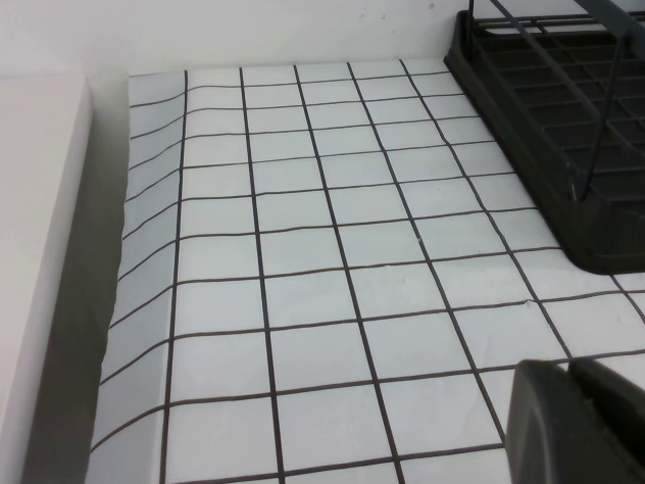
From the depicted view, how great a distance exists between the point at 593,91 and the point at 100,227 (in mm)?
458

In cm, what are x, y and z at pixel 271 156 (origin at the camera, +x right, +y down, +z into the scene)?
(-3.5, -5.9, 43.0)

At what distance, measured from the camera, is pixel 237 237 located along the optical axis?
14.31 inches

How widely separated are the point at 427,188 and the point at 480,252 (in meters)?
0.07

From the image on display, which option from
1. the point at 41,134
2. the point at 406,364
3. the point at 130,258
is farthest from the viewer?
the point at 41,134

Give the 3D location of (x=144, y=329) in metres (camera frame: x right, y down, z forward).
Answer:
(-0.089, 0.044, 0.312)

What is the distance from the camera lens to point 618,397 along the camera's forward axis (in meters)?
0.10

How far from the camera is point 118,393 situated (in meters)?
0.28

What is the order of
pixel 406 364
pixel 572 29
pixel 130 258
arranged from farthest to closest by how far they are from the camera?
pixel 572 29 > pixel 130 258 > pixel 406 364

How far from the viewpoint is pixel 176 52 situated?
52.2 centimetres

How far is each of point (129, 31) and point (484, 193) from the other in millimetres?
313

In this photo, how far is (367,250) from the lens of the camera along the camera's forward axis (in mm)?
354

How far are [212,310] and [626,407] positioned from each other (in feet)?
0.81

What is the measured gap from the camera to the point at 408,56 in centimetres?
55.1

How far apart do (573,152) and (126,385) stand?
321mm

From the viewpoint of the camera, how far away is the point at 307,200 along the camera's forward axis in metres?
0.39

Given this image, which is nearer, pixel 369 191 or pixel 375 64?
pixel 369 191

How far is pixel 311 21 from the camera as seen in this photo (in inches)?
20.50

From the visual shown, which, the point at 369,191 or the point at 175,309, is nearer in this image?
the point at 175,309

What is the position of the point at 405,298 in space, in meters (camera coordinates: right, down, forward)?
(0.044, 0.030, 0.326)

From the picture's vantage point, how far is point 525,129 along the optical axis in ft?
1.35

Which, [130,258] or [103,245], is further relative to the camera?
[103,245]

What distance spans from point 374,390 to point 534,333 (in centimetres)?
8.9
